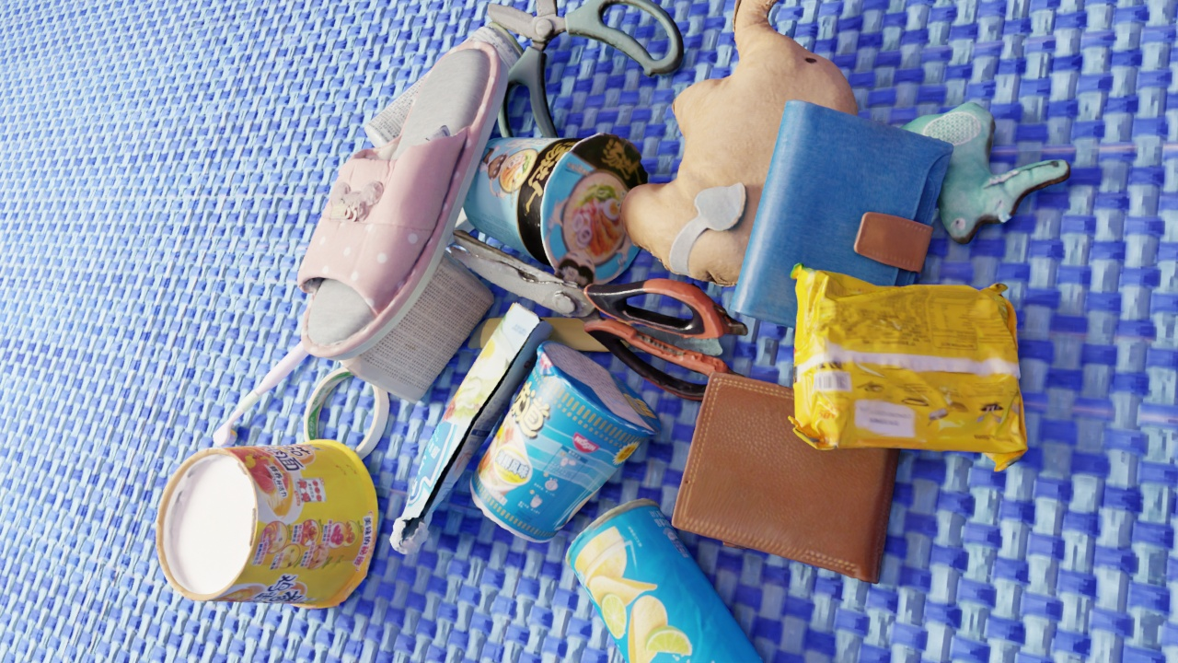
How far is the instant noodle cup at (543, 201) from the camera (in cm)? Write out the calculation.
Edge pixels: (472, 182), (646, 182)
True size ~ 13.1 cm
Size in pixels = 646 - 472 = 174 px
Focal length ~ 840 px
Depth = focal length * true size / size in pixels = 840 * 13.1 / 174 = 63.2 cm
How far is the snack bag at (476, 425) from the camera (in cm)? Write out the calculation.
Edge pixels: (535, 314), (392, 547)
True size ~ 19.5 cm
Size in pixels = sqrt((535 - 392)**2 + (547 - 314)**2) = 273 px
Depth = focal length * true size / size in pixels = 840 * 19.5 / 273 = 60.0 cm
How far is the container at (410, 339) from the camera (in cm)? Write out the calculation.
Edge pixels: (475, 275), (370, 384)
True size ~ 12.1 cm
Size in pixels = sqrt((475 - 370)**2 + (384 - 275)**2) = 151 px
Depth = focal length * true size / size in pixels = 840 * 12.1 / 151 = 67.3 cm
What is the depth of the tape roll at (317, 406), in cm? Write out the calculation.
Edge pixels: (338, 367), (314, 439)
True size ~ 6.5 cm
Size in pixels = sqrt((338 - 314)**2 + (439 - 367)**2) = 76 px
Depth = focal length * true size / size in pixels = 840 * 6.5 / 76 = 71.8 cm
